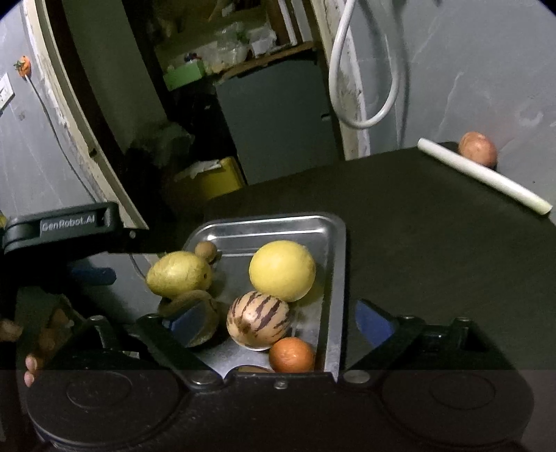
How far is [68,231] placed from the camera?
4.42 inches

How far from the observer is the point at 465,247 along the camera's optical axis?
233 millimetres

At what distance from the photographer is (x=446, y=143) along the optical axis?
15.55 inches

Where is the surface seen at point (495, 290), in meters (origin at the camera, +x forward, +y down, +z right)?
(0.186, 0.049, 0.209)

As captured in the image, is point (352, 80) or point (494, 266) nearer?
point (494, 266)

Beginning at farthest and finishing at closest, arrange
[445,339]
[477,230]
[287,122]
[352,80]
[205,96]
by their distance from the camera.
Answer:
[205,96] → [287,122] → [352,80] → [477,230] → [445,339]

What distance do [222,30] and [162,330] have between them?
6.317 ft

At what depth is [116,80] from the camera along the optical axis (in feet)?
4.109

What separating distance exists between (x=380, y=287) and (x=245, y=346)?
135 mm

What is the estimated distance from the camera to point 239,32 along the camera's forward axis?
1.323 meters

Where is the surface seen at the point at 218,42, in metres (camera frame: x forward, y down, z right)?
(1.360, -1.353, -0.428)

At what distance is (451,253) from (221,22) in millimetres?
1896

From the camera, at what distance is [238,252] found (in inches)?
12.49

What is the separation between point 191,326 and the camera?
108 mm

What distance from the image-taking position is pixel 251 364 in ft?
0.686

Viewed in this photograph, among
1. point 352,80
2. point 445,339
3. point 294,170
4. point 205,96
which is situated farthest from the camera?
point 205,96

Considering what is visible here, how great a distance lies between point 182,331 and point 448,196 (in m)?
0.345

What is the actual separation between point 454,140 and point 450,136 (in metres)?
0.012

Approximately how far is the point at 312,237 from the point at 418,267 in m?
0.125

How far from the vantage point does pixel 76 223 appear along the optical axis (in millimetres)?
116

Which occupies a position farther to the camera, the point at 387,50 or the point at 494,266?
the point at 387,50

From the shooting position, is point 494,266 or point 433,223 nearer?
point 494,266

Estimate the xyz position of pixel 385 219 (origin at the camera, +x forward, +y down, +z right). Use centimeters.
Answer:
(29.4, -2.5, 12.6)
